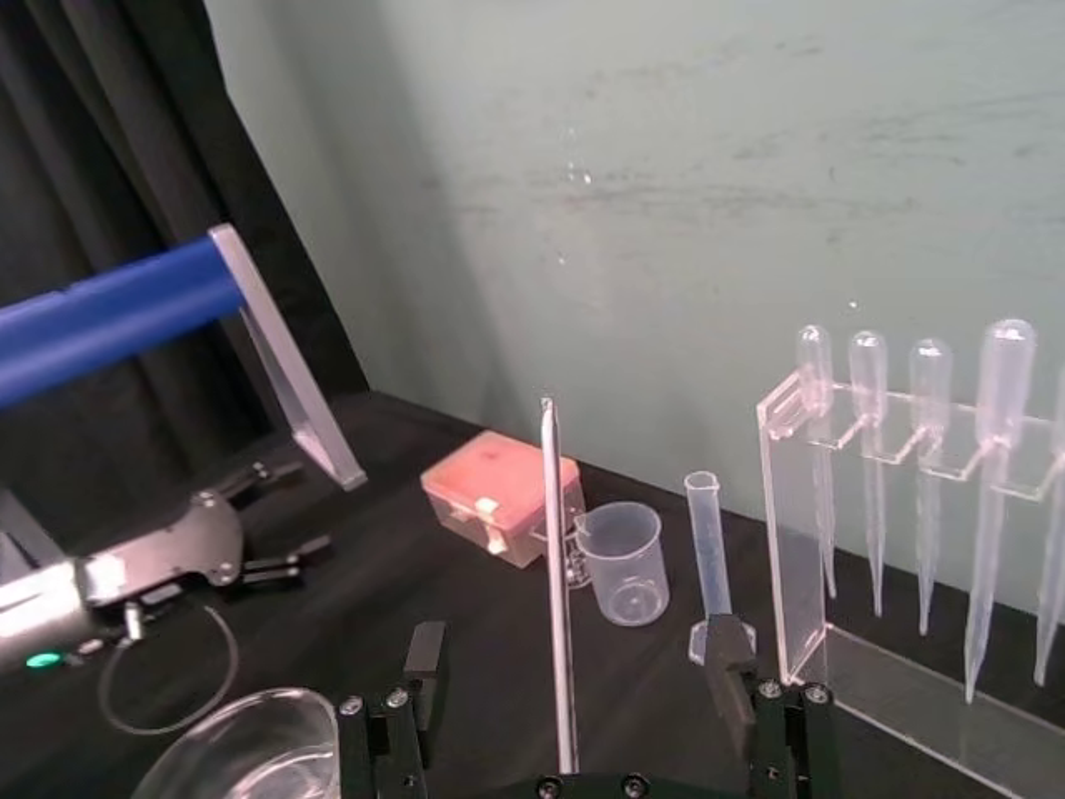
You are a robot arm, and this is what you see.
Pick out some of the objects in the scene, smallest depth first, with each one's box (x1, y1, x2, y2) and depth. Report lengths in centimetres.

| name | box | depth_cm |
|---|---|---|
| plastic transfer pipette | [965, 320, 1037, 702] | 21.9 |
| plastic transfer pipette | [910, 338, 952, 636] | 24.1 |
| plastic transfer pipette | [849, 331, 887, 618] | 25.9 |
| plastic transfer pipette | [797, 325, 837, 598] | 27.6 |
| clear pipette rack | [757, 371, 1065, 799] | 31.8 |
| clear plastic beaker | [133, 689, 339, 799] | 32.0 |
| clear plastic beaker | [576, 501, 669, 626] | 46.6 |
| pink plastic box | [421, 431, 584, 568] | 53.1 |
| blue and silver stand | [0, 225, 366, 568] | 54.9 |

